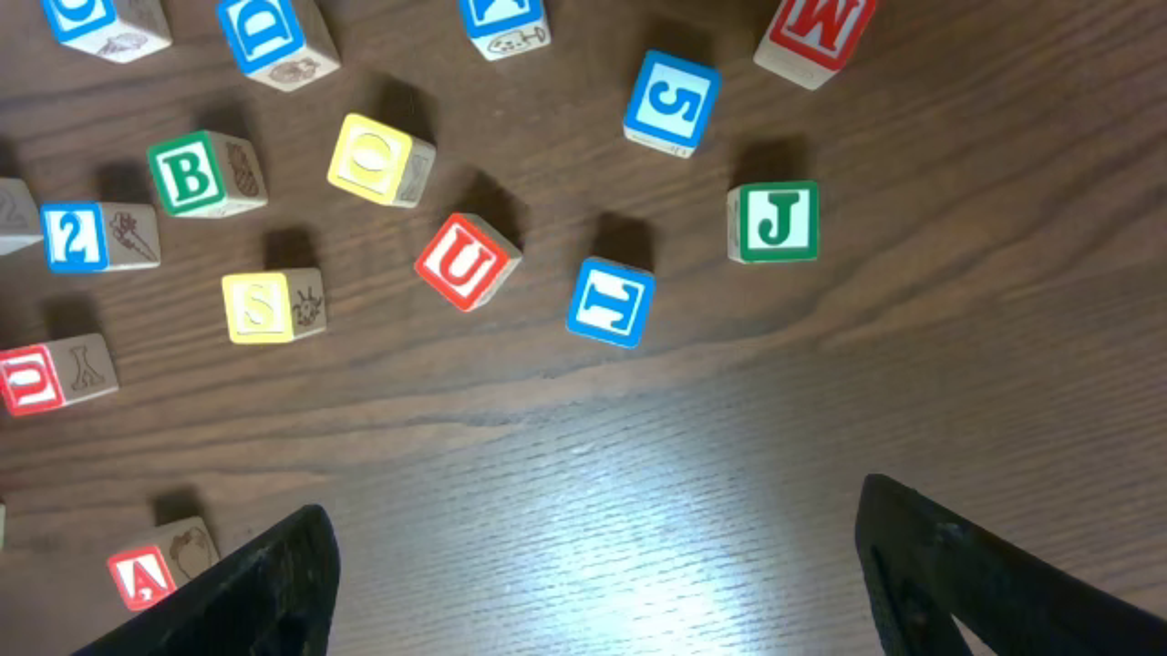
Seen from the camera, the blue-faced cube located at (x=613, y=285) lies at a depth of 23.8 cm.
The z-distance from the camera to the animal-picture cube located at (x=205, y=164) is 24.7 cm.
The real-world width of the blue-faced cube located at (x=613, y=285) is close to 3.1 cm.
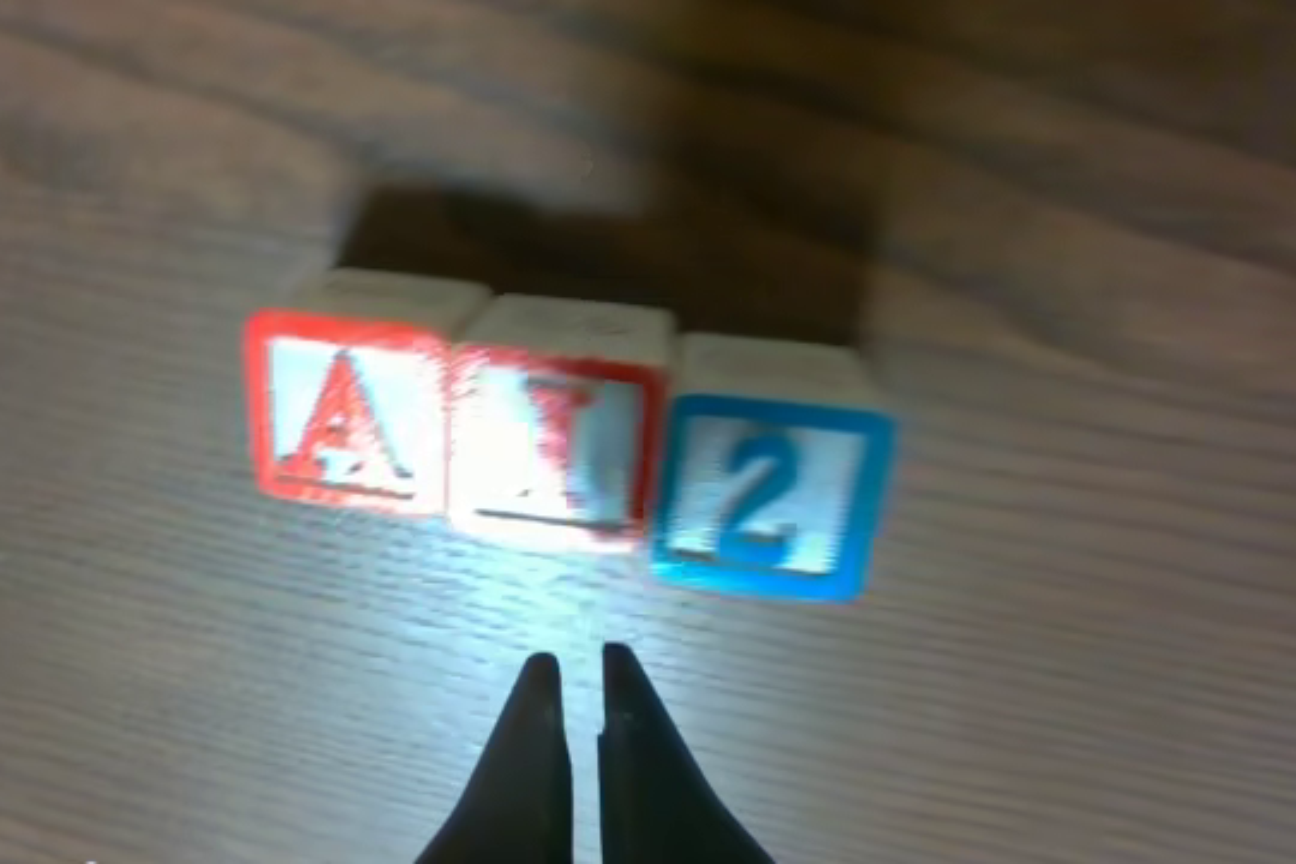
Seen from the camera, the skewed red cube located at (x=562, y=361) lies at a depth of 10.3 cm.
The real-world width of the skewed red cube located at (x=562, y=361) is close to 2.9 cm.
